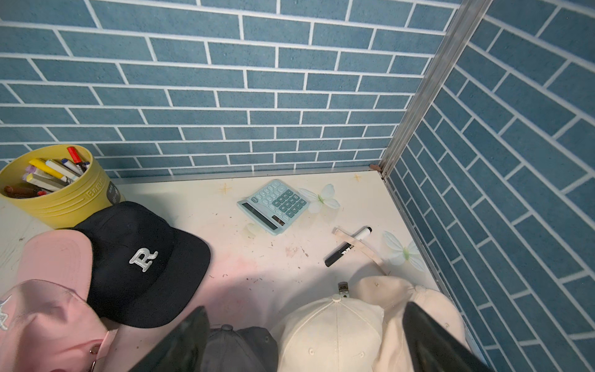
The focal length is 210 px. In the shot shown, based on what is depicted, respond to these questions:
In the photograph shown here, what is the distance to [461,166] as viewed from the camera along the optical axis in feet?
1.545

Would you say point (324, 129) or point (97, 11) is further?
point (324, 129)

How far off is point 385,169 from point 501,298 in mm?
404

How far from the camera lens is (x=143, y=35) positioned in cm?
35.8

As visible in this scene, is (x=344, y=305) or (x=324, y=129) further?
(x=324, y=129)

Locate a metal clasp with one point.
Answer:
(343, 289)

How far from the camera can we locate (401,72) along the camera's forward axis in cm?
47.7

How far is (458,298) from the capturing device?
493 mm

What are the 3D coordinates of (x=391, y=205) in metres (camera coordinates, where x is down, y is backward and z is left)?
(0.035, -0.600, -0.263)

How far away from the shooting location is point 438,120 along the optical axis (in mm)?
521

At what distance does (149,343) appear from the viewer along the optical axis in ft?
1.135

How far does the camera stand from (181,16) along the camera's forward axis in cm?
34.9

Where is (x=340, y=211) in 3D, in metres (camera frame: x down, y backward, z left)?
(0.048, -0.565, -0.108)

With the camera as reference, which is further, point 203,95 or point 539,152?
point 203,95

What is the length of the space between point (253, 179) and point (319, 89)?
0.278m

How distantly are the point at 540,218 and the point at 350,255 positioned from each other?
0.328 metres

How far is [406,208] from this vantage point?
0.650 m

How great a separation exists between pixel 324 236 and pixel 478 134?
1.260 feet
